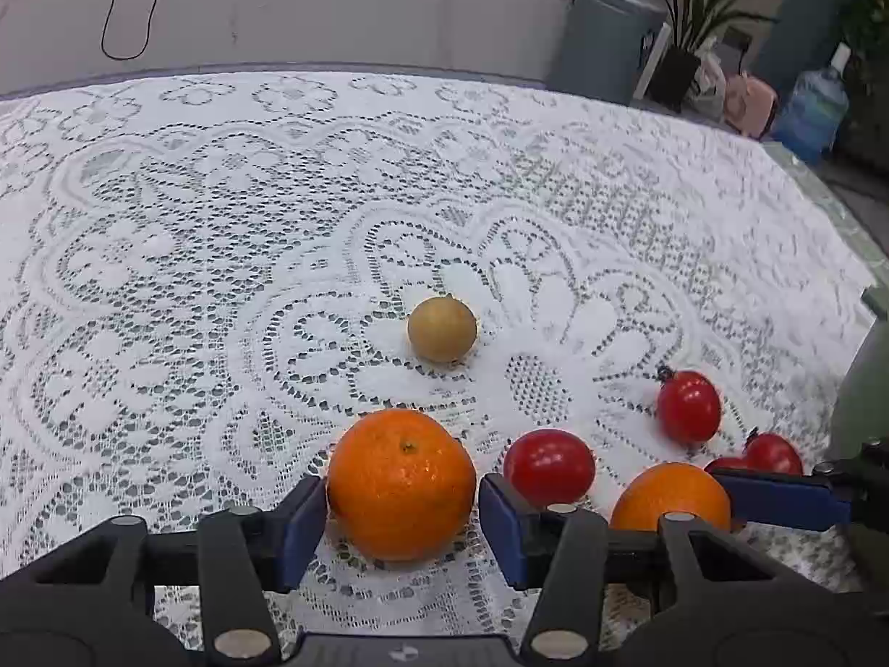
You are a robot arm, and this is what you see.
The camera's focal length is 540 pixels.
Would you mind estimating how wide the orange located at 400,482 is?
4.3 cm
